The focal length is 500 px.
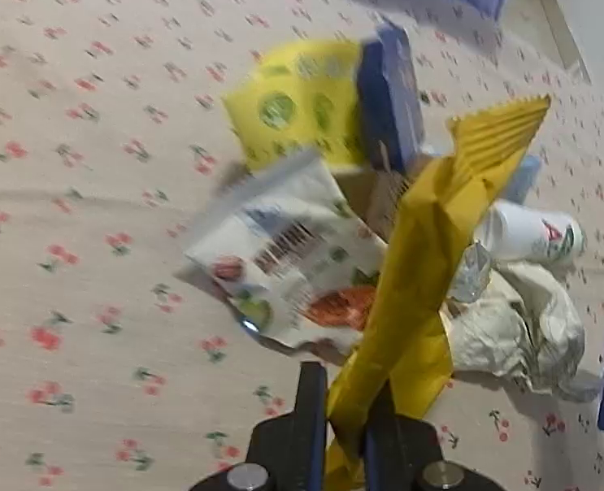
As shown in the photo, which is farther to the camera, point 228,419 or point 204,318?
point 204,318

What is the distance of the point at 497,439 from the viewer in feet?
0.796

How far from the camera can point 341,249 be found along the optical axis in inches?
8.72

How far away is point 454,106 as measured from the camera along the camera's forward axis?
397 mm

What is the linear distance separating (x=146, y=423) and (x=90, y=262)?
0.079 metres

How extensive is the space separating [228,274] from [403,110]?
0.380ft

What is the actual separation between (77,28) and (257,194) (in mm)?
200

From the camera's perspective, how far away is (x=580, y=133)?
0.483 metres

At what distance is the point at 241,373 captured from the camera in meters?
0.218

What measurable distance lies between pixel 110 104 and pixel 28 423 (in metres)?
0.183

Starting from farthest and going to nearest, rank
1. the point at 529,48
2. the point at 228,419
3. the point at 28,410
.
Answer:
the point at 529,48, the point at 228,419, the point at 28,410

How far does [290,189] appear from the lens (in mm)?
227

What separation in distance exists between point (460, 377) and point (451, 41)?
0.347 metres

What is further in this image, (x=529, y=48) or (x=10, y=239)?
(x=529, y=48)

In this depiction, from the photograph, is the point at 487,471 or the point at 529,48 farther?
the point at 529,48

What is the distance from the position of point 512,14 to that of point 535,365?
5.920ft

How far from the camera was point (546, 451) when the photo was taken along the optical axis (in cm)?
24.8

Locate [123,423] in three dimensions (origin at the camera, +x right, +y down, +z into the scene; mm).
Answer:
(-75, 72, 188)

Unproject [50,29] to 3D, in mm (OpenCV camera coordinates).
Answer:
(-177, -149, 295)

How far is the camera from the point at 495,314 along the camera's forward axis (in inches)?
9.90

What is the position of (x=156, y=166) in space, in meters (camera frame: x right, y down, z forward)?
(-0.079, -0.043, 0.261)

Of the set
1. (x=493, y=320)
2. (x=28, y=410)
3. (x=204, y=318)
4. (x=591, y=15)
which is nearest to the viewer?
(x=28, y=410)

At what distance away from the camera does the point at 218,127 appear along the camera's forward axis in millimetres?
292
